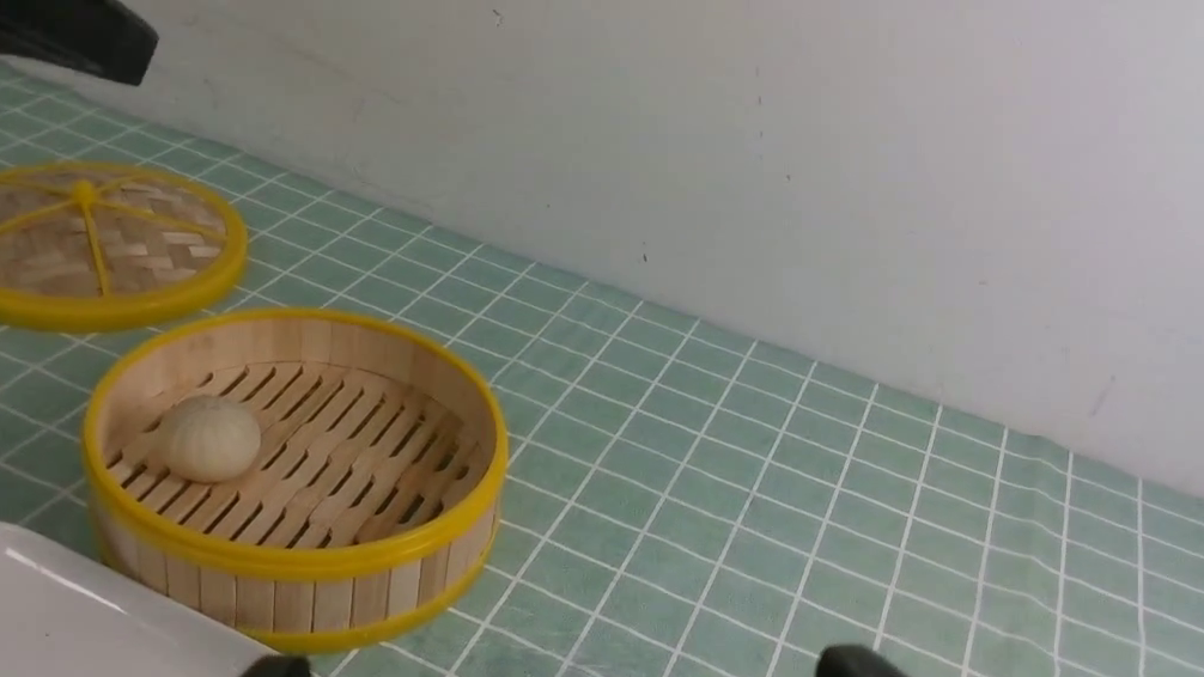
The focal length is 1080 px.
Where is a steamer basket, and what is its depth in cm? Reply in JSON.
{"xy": [317, 552], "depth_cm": 51.8}
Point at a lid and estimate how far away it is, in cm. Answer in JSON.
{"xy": [72, 246], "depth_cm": 76.6}
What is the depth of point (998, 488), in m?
0.751
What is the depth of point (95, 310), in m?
0.730
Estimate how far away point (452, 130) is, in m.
0.888
